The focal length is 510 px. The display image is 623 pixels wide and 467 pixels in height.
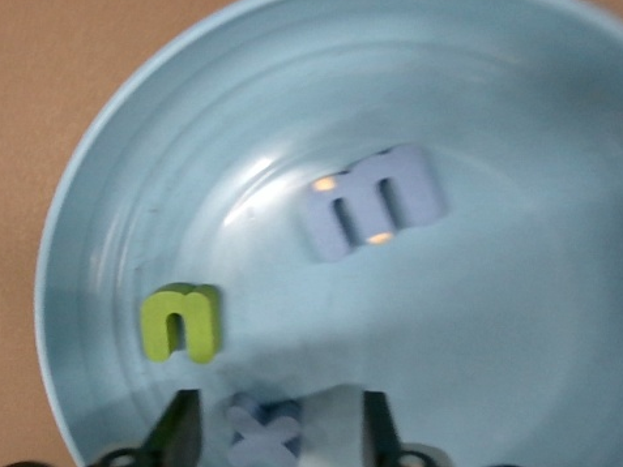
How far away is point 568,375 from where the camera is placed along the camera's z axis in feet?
0.509

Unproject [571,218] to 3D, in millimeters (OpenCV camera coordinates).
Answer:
(75, -4, 145)

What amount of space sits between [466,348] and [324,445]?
5.8 cm

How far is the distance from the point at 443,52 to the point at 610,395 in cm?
11.4

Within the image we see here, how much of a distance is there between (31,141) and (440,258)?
0.134 m

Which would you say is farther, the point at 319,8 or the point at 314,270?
the point at 314,270

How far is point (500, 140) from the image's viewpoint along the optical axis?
0.142 meters

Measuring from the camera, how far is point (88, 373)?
0.157 meters

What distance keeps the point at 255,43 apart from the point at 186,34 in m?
0.018

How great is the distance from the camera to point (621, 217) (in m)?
0.141

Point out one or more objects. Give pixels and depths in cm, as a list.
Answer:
- blue plate [541,356]: 15.5 cm

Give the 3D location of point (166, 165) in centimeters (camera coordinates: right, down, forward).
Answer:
(-4.2, -2.0, 14.8)

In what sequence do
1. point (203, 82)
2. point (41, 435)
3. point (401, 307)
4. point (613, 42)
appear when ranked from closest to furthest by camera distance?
point (613, 42), point (203, 82), point (401, 307), point (41, 435)

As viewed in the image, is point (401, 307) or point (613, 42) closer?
point (613, 42)

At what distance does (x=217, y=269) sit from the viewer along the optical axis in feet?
0.523

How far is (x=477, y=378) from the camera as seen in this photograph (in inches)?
6.27

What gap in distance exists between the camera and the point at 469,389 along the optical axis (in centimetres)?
16.0

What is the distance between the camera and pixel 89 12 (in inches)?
5.97
